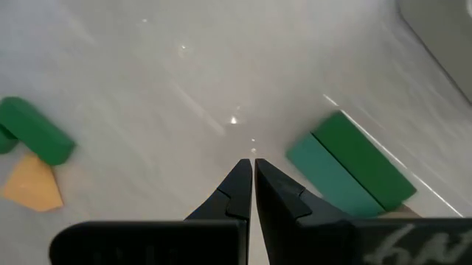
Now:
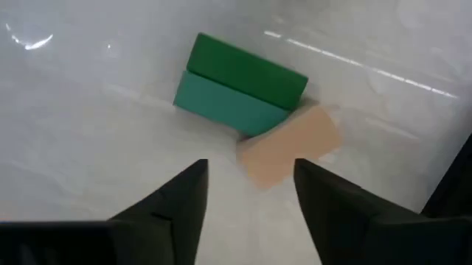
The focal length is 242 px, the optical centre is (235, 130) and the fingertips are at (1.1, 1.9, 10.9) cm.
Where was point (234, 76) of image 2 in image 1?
[349, 157]
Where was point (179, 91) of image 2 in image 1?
[294, 147]
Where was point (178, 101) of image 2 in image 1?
[290, 155]
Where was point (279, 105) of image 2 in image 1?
[377, 200]
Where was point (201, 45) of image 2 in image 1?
[335, 121]
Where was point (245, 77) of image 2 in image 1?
[358, 163]
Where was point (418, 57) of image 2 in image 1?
out of view
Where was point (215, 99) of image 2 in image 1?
[323, 168]
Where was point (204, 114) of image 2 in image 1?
[306, 175]
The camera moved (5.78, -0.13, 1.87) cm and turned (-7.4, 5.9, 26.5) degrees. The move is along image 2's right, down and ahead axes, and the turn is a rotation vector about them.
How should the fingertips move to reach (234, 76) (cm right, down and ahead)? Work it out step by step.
In image 1: (349, 157)
Lens distortion: small
With the camera's turn undone = (349, 157) rotated by (7.4, -5.9, -26.5) degrees = (314, 80)
Parallax in x = 314 − 234 = 80 px
Pixels from centre = 314 − 235 = 79 px
Depth = (focal length × move right − pixels from centre × move ahead) / parallax = (242 × 5.78 − 79 × 1.87) / 80 = (1398.76 − 147.73) / 80 = 1251.03 / 80 = 15.6 cm
Right of the camera = (x − centre x) × depth / focal length = (234 − 235) × 15.6 / 242 = -0.1 cm
Down from the camera = (y − centre y) × depth / focal length = (76 − 130) × 15.6 / 242 = -3.5 cm
Offset = (right, down, depth) − fingertips = (-0.1, -3.5, 15.6) − (1.1, 1.9, 10.9) = (-1.2, -5.4, 4.7) cm
Between the fingers? no
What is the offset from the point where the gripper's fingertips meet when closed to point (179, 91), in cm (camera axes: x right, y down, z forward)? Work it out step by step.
In image 1: (294, 147)
Lens distortion: small
With the camera's turn undone = (294, 147) rotated by (7.4, -5.9, -26.5) degrees = (264, 95)
Parallax in x = 264 − 179 = 85 px
Pixels from centre = 264 − 235 = 29 px
Depth = (focal length × move right − pixels from centre × move ahead) / parallax = (242 × 5.78 − 29 × 1.87) / 85 = (1398.76 − 54.23) / 85 = 1344.53 / 85 = 15.8 cm
Right of the camera = (x − centre x) × depth / focal length = (179 − 235) × 15.8 / 242 = -3.7 cm
Down from the camera = (y − centre y) × depth / focal length = (91 − 130) × 15.8 / 242 = -2.5 cm
Offset = (right, down, depth) − fingertips = (-3.7, -2.5, 15.8) − (1.1, 1.9, 10.9) = (-4.8, -4.4, 4.9) cm
Between the fingers? no
